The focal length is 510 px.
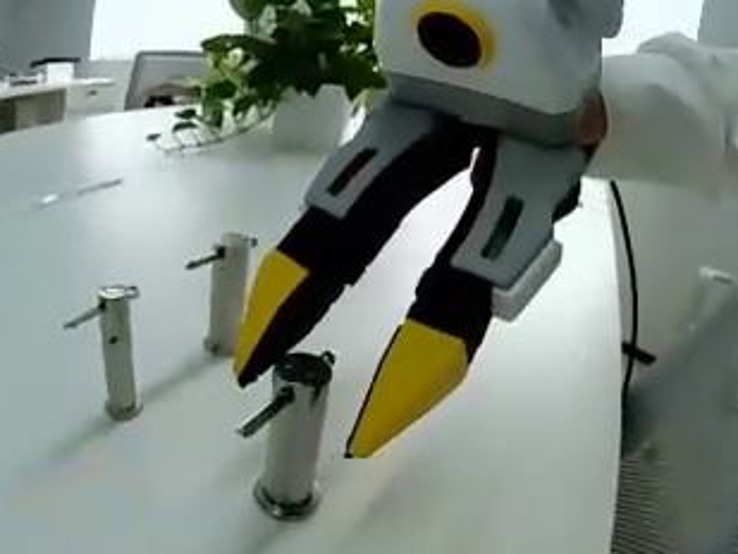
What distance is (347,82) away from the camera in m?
0.797

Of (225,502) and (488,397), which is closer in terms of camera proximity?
(225,502)

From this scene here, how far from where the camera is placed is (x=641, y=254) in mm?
2146

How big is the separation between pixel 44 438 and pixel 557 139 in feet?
0.798

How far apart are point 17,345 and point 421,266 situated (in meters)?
0.333

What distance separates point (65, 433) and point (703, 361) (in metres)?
0.372

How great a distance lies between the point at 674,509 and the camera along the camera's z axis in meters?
0.219

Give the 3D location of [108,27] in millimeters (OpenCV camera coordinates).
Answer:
(-2000, -2168, 3380)

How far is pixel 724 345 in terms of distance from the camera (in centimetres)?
26.9

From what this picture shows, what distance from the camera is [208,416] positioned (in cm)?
22.2

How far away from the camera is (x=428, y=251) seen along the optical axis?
0.501m

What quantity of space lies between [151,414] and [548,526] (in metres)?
0.193

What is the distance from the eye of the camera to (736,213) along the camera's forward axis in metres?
1.858

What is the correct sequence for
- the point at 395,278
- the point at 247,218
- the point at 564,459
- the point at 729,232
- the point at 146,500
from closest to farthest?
the point at 146,500, the point at 564,459, the point at 395,278, the point at 247,218, the point at 729,232

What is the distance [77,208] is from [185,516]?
404 mm

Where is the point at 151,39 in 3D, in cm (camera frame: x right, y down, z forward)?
(-152.9, -186.4, 324.0)

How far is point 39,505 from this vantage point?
152 millimetres

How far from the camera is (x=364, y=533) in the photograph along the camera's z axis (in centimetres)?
17.9

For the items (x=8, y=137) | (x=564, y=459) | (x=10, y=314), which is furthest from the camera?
(x=8, y=137)

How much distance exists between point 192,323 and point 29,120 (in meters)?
3.514

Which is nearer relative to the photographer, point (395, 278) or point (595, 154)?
point (595, 154)

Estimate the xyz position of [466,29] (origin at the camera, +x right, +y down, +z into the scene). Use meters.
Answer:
(0.031, -0.078, 0.143)

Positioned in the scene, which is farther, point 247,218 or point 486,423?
point 247,218
